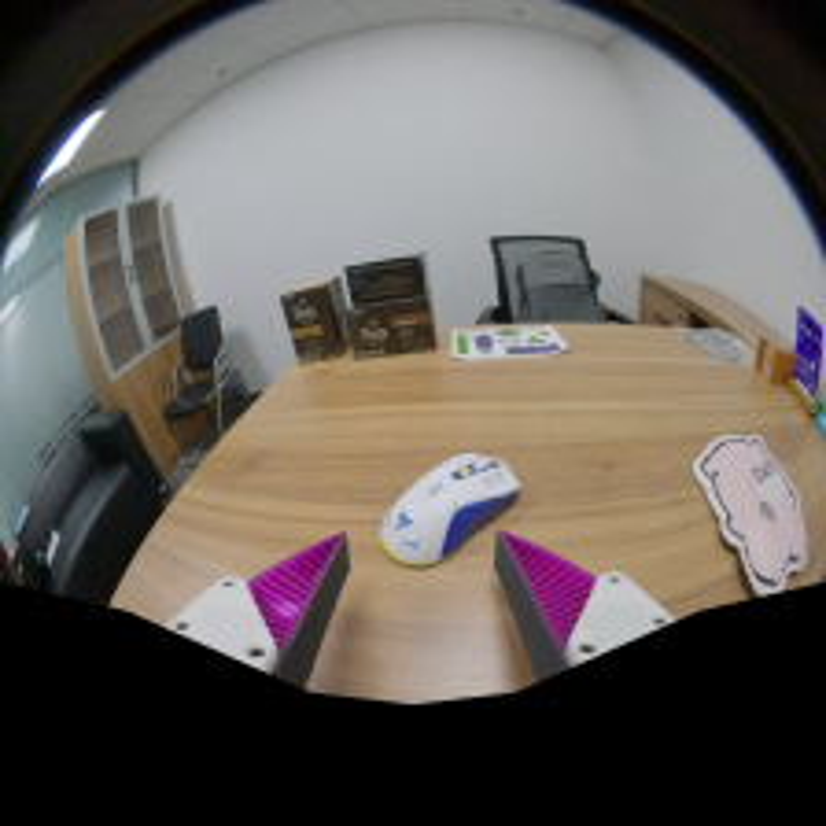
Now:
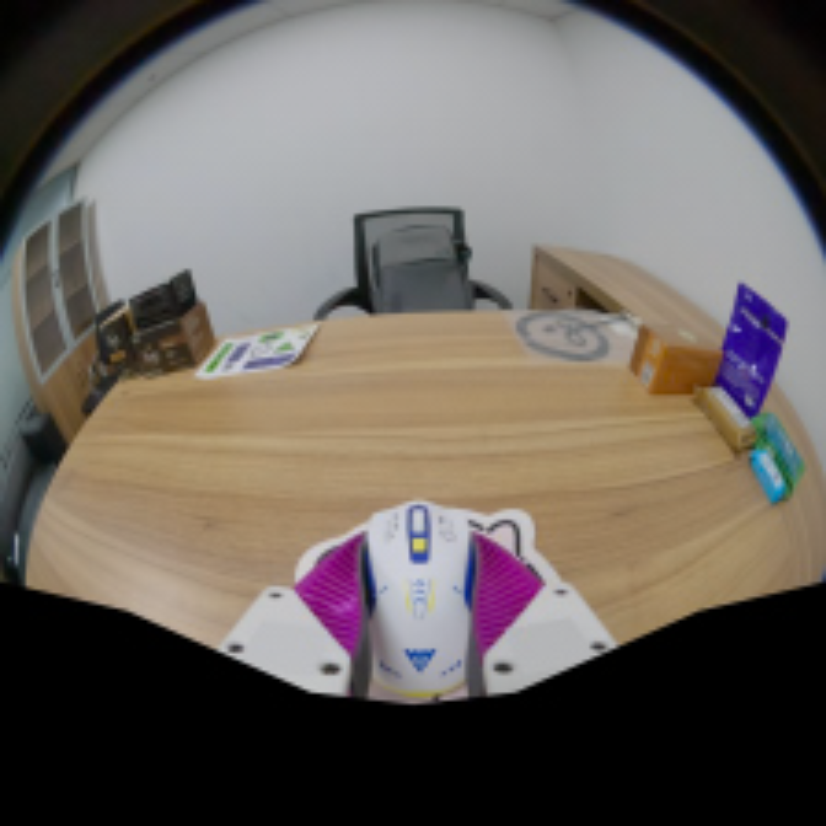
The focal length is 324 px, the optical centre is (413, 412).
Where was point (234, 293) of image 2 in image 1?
hidden
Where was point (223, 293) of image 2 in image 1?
hidden
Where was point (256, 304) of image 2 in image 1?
hidden
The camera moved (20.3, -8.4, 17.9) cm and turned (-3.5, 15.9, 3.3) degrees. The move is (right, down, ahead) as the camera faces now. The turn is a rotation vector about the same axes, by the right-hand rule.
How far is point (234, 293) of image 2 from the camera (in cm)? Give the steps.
Match in image 1: hidden, so can't triangulate
Estimated depth ≈ 161.4 cm
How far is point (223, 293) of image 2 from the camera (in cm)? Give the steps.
Match in image 1: hidden, so can't triangulate
Estimated depth ≈ 161.0 cm
